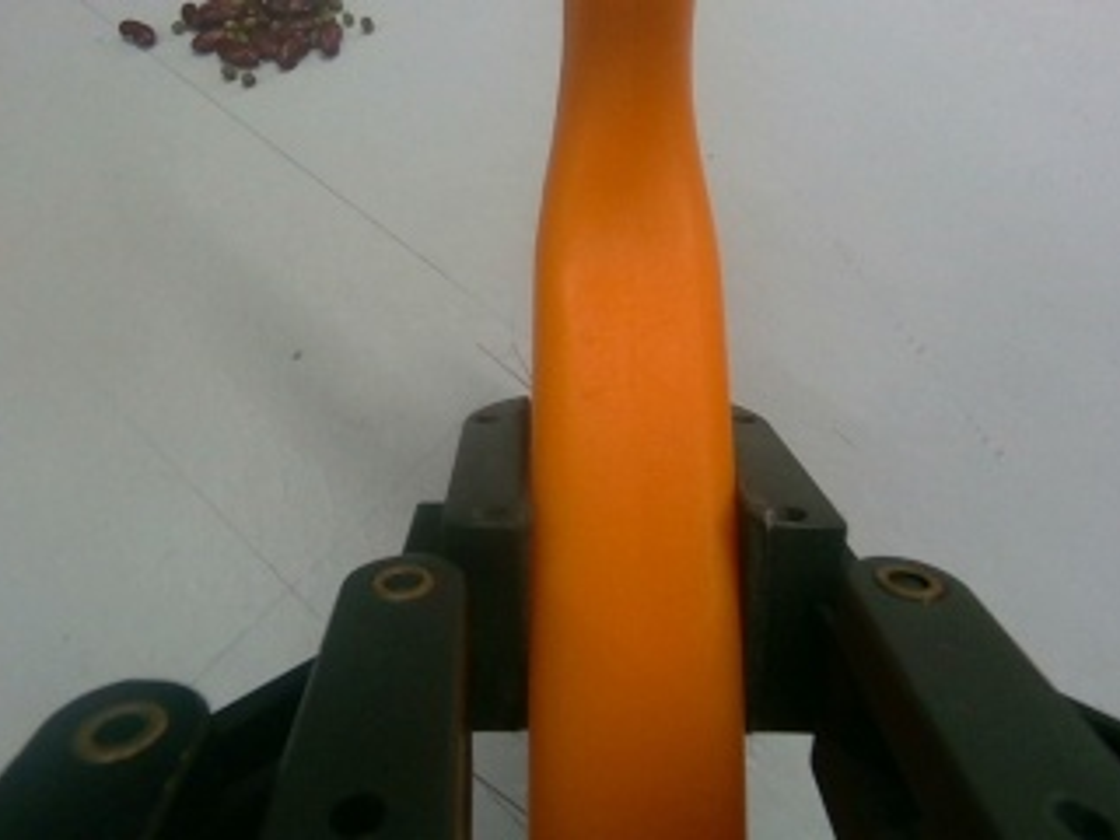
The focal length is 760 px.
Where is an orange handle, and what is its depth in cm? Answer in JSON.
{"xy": [638, 666], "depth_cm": 7.6}
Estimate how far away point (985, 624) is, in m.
0.065
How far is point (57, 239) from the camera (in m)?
0.237
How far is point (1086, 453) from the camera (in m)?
0.201
